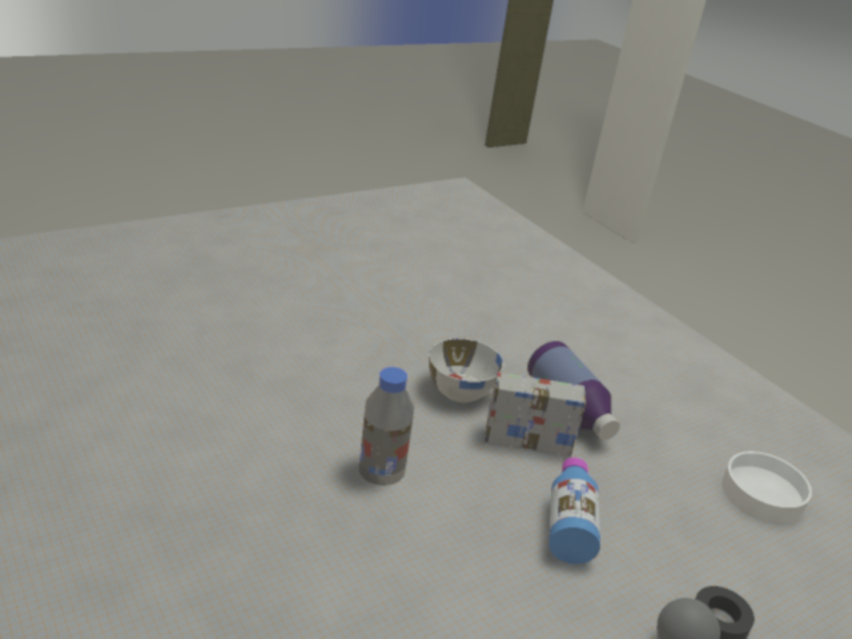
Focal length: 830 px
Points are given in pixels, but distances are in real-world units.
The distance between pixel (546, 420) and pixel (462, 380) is 12 centimeters.
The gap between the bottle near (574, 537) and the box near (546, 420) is 5 centimeters.
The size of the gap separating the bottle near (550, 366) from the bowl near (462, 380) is 5 centimeters.
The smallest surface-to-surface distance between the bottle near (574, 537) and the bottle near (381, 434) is 16 centimeters.
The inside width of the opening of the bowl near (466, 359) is 10 centimeters.
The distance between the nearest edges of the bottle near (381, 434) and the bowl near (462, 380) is 12 centimeters.
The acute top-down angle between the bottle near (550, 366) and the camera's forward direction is 27°.
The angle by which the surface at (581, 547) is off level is 90°.
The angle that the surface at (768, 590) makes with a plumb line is 90°.
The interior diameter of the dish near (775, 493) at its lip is 9 centimeters.
